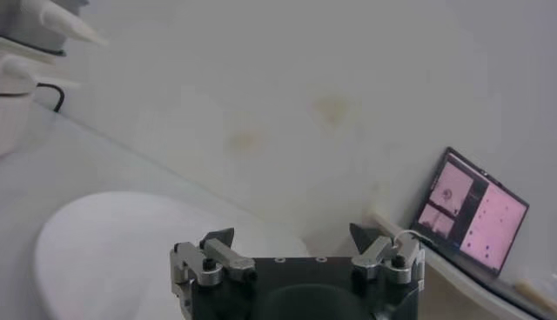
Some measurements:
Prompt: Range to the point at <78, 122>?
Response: Depth: 0.599 m.

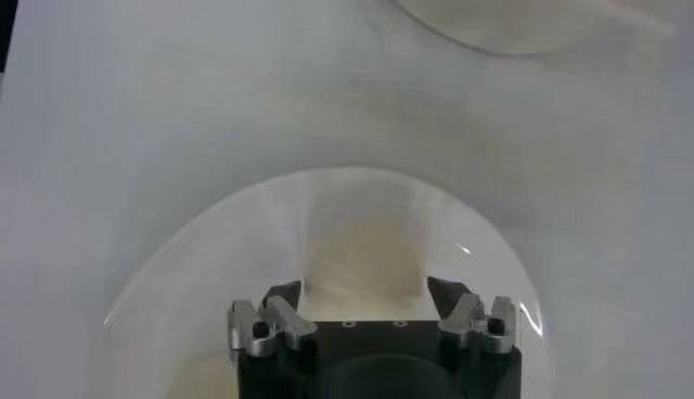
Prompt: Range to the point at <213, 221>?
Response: Depth: 0.211 m.

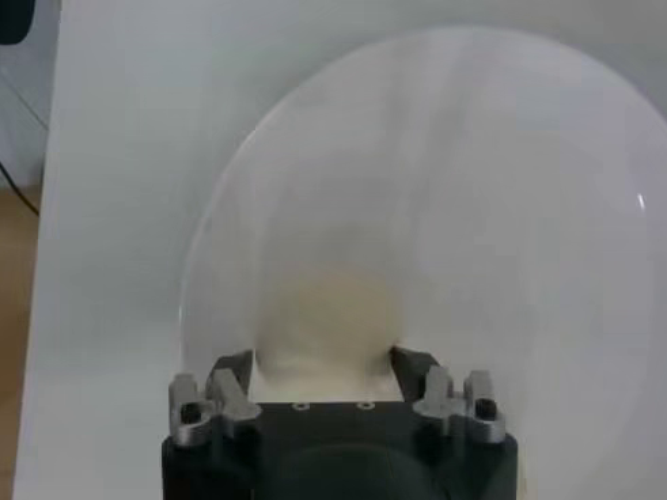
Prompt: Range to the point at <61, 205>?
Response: Depth: 0.221 m.

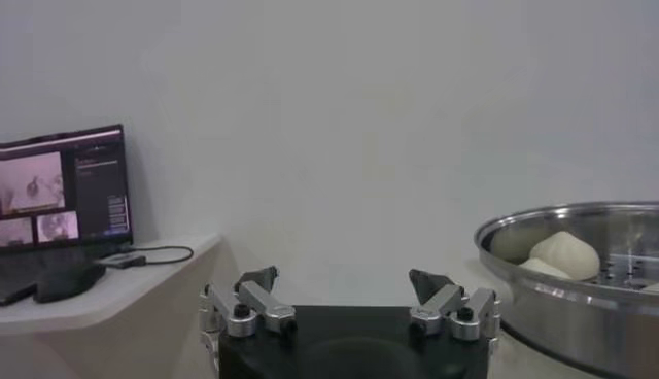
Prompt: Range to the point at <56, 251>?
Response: Depth: 0.733 m.

